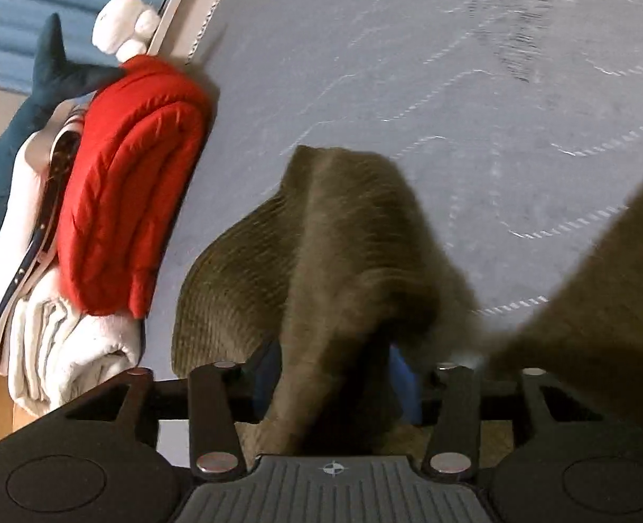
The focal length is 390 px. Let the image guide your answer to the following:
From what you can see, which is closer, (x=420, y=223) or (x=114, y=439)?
(x=114, y=439)

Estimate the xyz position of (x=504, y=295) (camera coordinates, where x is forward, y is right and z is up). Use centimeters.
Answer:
(21.9, 11.0, -2.1)

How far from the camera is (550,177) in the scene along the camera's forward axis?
0.20 metres

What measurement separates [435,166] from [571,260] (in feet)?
0.43

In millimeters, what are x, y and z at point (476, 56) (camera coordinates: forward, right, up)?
(257, 117, 157)

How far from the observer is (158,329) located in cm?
87.3

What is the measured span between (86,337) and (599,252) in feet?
3.73

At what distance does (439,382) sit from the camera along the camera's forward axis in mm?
90

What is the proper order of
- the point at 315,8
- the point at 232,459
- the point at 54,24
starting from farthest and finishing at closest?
the point at 54,24
the point at 315,8
the point at 232,459

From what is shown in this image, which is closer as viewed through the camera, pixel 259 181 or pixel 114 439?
pixel 114 439

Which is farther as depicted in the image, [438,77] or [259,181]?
[259,181]

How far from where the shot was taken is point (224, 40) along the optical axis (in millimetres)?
873

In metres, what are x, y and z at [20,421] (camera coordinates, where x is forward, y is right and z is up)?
(1.090, -1.161, -0.606)

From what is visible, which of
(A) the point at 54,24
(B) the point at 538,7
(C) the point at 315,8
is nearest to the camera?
(B) the point at 538,7

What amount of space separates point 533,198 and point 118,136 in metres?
0.77

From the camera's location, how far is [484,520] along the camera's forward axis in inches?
1.87

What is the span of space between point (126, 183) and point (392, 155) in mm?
665

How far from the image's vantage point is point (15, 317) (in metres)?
0.94

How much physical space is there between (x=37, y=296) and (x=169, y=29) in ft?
3.08

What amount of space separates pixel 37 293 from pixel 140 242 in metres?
0.39

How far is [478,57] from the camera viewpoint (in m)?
0.26

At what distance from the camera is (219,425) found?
71 millimetres

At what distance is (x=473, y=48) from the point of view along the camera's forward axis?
0.855 ft
